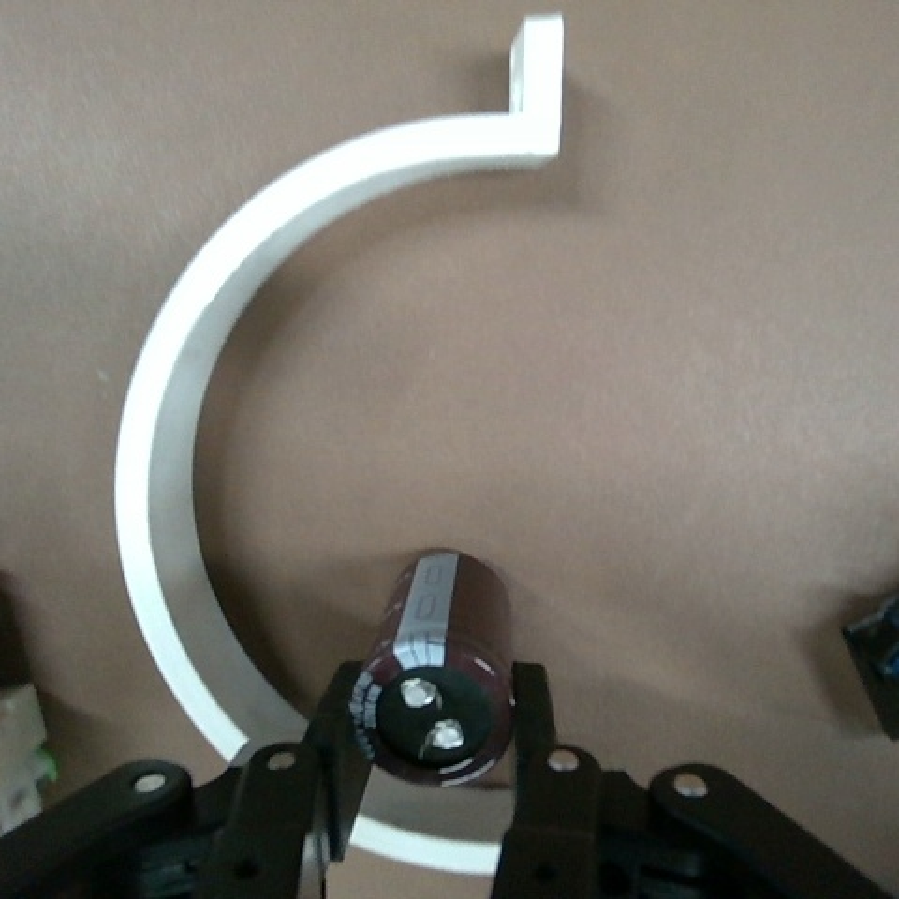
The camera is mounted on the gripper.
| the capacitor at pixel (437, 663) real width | 26 millimeters. |
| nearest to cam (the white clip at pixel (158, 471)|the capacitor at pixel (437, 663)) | The capacitor. |
